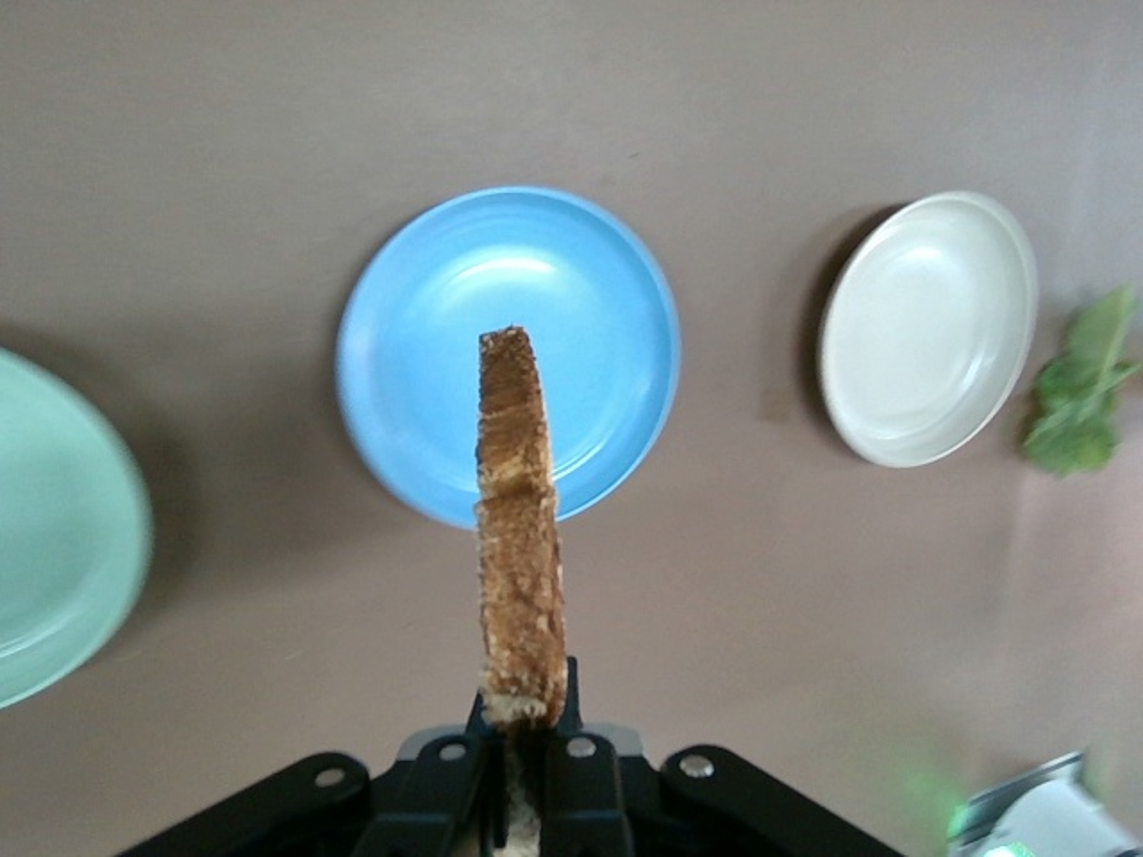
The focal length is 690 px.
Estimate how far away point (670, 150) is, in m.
0.418
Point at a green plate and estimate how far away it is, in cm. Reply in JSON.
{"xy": [74, 495], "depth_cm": 34.3}
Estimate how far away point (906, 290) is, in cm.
50.8
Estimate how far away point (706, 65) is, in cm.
41.1
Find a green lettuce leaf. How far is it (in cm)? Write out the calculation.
Pixel: (1074, 436)
Opposite edges: (1060, 473), (1112, 291)
Size in pixels = sqrt((1112 - 1060)^2 + (473 - 291)^2) = 189 px
Physical size: about 16.2 cm
Distance from the camera = focal length * physical size / size in pixels = 690 * 16.2 / 189 = 59.1 cm
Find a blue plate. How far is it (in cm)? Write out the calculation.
Pixel: (538, 259)
Opposite edges: (338, 372), (679, 338)
Size in pixels = sqrt((679 - 338)^2 + (372 - 338)^2) = 343 px
Physical size: about 19.8 cm
Distance from the camera = focal length * physical size / size in pixels = 690 * 19.8 / 343 = 39.8 cm
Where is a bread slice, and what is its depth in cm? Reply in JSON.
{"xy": [522, 597], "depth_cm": 12.5}
